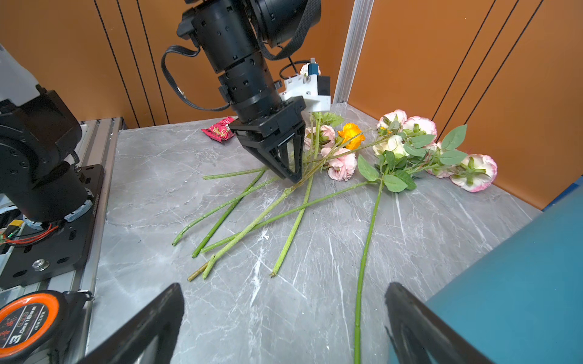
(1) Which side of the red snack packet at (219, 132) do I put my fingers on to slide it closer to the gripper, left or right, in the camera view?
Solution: Left.
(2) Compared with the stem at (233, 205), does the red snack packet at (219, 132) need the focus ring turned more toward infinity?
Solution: Yes.
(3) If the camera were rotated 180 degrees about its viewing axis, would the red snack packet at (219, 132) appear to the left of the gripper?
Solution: No.
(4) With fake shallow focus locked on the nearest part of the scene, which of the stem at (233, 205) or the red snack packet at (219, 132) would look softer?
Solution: The red snack packet.
